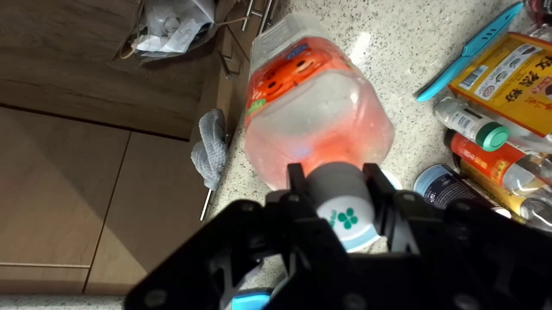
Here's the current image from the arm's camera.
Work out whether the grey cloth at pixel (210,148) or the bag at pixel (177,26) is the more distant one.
bag
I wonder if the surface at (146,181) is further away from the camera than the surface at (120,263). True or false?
true
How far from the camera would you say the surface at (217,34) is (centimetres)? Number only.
111.8
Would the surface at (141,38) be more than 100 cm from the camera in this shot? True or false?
false
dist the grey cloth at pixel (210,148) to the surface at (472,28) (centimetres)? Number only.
46.6
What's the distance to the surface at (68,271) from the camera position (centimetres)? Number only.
65.6
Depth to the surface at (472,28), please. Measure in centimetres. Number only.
47.8
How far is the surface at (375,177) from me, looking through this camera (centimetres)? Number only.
14.8
